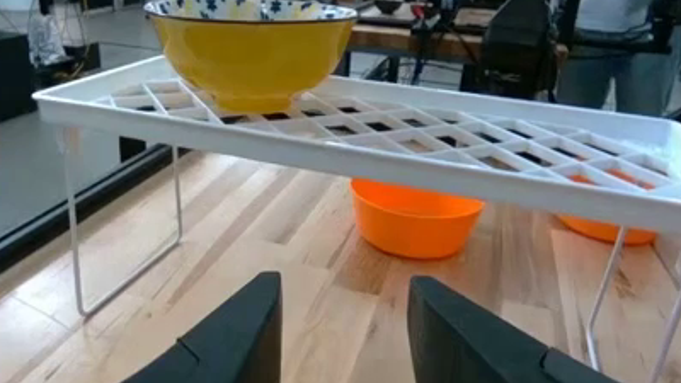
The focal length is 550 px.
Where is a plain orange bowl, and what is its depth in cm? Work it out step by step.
Position in the image: (416, 222)
Edges: (355, 212), (469, 234)
Size in pixels = sqrt((469 - 355)^2 + (234 - 212)^2) = 116 px
Real size: about 9.6 cm
Depth = focal length * real size / size in pixels = 550 * 9.6 / 116 = 45.5 cm
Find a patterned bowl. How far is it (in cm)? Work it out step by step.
Position in the image: (254, 48)
Edges: (164, 54), (341, 54)
Size in pixels = 341 - 164 = 177 px
Real size: about 9.8 cm
Depth = focal length * real size / size in pixels = 550 * 9.8 / 177 = 30.5 cm
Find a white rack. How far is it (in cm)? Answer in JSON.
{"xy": [598, 165], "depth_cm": 27.9}
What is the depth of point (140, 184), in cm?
57.3
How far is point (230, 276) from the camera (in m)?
0.432
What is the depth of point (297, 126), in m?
0.306
